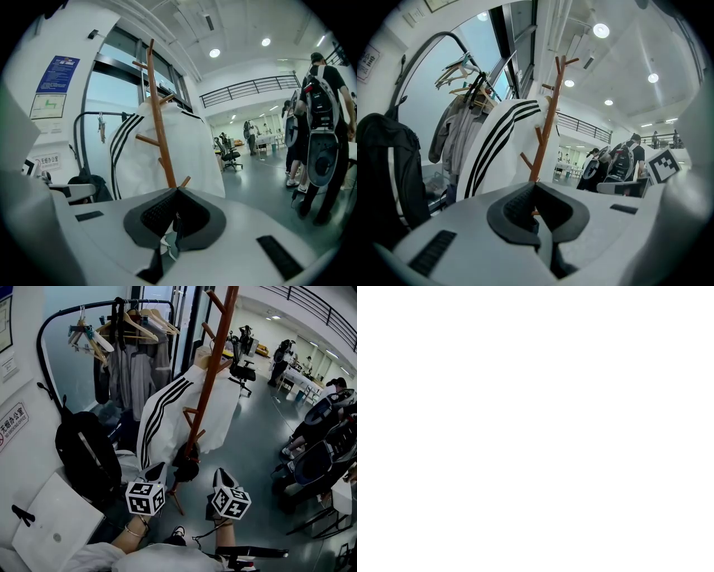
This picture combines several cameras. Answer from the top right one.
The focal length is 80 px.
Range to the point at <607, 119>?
538.1 centimeters
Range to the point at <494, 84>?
104.3 centimeters
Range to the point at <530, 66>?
285.0 centimeters
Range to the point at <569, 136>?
516.7 centimeters
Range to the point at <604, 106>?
460.4 centimeters
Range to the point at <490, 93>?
56.9 centimeters
